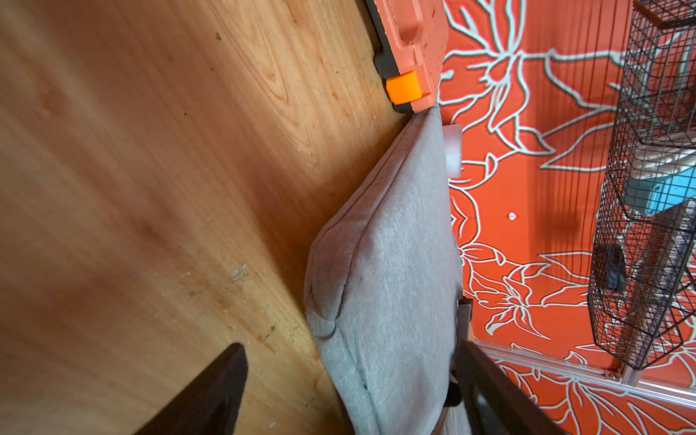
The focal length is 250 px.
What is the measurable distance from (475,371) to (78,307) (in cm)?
14.8

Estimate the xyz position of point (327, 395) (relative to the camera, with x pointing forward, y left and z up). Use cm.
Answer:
(22.3, 1.8, -14.5)

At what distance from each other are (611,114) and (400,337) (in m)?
0.50

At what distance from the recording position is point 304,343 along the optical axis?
0.658ft

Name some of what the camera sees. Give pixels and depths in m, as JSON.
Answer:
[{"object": "orange tool case", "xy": [409, 41], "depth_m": 0.279}]

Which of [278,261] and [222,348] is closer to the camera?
[222,348]

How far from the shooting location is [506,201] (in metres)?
0.57

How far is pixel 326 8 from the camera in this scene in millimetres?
234

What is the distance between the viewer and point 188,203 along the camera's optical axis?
0.434 feet

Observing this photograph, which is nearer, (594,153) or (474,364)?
(474,364)

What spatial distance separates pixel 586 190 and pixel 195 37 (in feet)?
2.13

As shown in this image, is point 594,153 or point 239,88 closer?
point 239,88

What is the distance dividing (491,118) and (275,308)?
1.639 ft

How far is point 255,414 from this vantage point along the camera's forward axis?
0.16 m

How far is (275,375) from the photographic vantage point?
177 mm

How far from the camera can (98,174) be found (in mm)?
104

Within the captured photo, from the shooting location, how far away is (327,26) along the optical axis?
0.23 meters

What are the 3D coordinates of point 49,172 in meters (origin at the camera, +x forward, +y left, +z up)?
(0.093, 0.111, 0.016)
